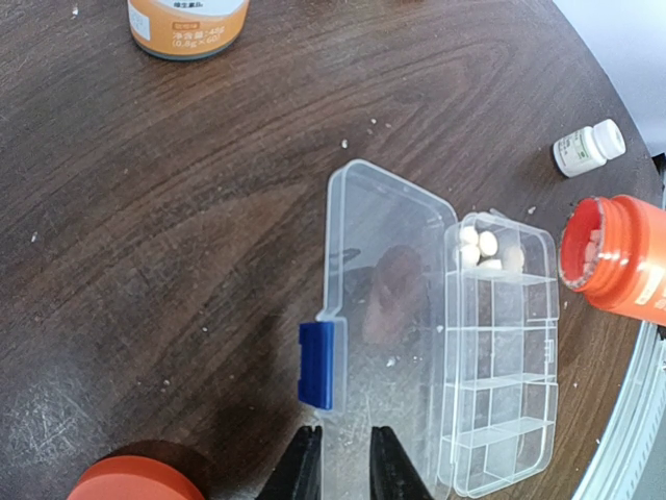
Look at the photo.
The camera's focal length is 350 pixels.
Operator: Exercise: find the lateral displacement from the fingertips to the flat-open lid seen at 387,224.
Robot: right: 0.6 inches
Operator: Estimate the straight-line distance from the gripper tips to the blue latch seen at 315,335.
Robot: 1.3 inches
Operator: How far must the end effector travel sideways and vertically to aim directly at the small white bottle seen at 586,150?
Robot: right: 6.4 inches, up: 3.0 inches
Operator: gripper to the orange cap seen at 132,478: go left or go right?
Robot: left
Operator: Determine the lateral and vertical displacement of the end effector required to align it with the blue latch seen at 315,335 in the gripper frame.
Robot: left: 0.3 inches, up: 1.1 inches
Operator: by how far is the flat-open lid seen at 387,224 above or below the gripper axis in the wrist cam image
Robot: up: 1.7 inches
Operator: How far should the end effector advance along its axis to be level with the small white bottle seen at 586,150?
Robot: 5.6 inches
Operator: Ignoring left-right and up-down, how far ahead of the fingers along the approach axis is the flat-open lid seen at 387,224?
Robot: 2.7 inches
